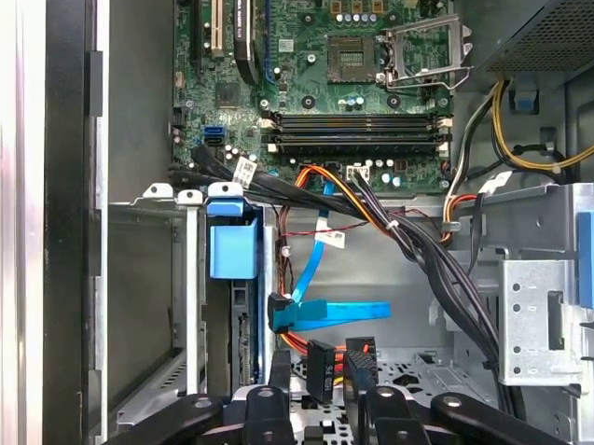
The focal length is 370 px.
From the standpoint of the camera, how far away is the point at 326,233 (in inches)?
11.03

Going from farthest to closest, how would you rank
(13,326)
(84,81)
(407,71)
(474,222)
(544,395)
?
1. (13,326)
2. (407,71)
3. (474,222)
4. (544,395)
5. (84,81)

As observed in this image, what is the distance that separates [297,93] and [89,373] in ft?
0.86

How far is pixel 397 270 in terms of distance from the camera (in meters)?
0.34

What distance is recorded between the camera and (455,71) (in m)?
0.30

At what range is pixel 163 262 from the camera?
31.6cm

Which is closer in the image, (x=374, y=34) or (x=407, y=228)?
(x=407, y=228)

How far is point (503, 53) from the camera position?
26.9cm

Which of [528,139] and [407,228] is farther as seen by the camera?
[528,139]

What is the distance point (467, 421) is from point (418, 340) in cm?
25.3

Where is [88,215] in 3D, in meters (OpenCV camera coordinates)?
(-0.098, -0.004, 0.173)

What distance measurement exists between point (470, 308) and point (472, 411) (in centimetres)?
13.5

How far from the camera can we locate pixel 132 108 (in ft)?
0.81

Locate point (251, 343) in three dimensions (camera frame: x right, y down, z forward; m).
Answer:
(-0.024, 0.063, 0.192)

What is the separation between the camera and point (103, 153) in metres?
0.18

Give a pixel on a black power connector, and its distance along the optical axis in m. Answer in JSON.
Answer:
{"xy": [321, 370], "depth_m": 0.158}

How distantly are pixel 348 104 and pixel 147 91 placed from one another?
0.531 ft

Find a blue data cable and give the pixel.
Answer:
(339, 312)

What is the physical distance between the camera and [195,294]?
0.19 meters
